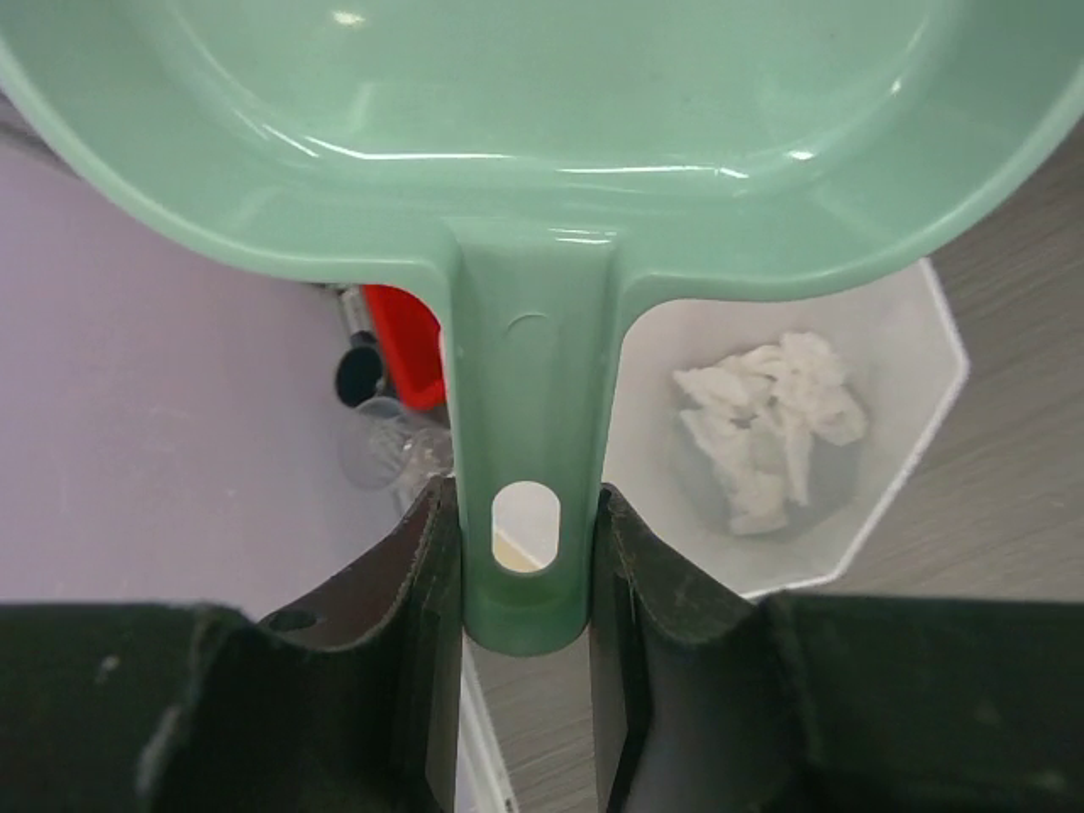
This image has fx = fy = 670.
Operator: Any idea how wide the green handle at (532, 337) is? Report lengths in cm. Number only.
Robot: 2.4
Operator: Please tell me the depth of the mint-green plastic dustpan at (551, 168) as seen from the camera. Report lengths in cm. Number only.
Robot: 10.2
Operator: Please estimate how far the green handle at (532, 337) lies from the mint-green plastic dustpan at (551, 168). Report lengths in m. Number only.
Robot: 0.026
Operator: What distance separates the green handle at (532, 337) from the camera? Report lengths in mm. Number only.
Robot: 101
